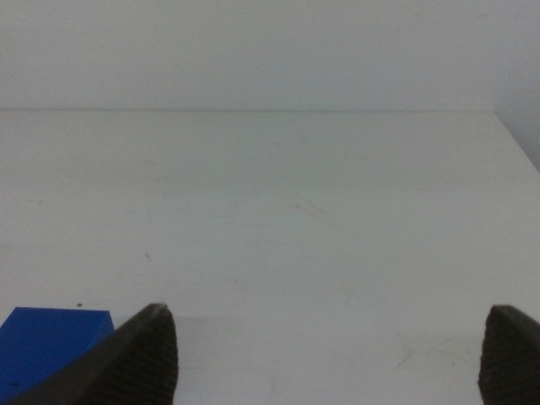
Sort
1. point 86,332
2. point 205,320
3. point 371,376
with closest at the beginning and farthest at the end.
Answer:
point 86,332 < point 371,376 < point 205,320

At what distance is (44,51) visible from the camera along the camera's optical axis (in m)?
0.621

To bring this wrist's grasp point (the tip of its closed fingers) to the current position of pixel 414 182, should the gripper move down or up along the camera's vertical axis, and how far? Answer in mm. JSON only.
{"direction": "up", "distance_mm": 51}

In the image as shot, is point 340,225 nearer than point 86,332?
No

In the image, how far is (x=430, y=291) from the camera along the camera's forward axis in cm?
34.1

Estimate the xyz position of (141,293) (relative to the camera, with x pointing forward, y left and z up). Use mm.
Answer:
(353, 88, -62)

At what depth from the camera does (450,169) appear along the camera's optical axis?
49.1 centimetres

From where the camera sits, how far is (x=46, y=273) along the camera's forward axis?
1.234ft

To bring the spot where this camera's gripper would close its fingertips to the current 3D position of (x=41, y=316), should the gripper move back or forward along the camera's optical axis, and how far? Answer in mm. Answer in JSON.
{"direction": "forward", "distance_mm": 147}

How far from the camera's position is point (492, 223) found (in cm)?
40.9

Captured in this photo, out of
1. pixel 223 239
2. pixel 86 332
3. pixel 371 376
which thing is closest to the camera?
pixel 86 332

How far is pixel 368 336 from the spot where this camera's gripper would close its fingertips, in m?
0.203

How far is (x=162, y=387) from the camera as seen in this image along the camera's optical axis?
0.357 ft

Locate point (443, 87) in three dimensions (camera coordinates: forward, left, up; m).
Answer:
(0.597, -0.207, 0.137)

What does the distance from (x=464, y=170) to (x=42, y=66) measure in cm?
50.2

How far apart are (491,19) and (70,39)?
0.481m

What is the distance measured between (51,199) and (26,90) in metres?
0.250

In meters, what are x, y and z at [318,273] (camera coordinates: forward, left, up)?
(0.363, -0.035, -0.051)

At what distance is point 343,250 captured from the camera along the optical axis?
38.5cm

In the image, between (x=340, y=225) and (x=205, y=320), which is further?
(x=340, y=225)

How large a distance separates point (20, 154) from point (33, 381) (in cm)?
37.8

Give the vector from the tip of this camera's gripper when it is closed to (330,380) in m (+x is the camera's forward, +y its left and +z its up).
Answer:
(0.165, -0.020, -0.067)

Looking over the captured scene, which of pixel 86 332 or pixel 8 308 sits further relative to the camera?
pixel 8 308

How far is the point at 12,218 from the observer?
17.39 inches

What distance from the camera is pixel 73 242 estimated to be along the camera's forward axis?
409 mm

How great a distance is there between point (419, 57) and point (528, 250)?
0.951 ft

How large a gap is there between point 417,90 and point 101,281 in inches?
16.63
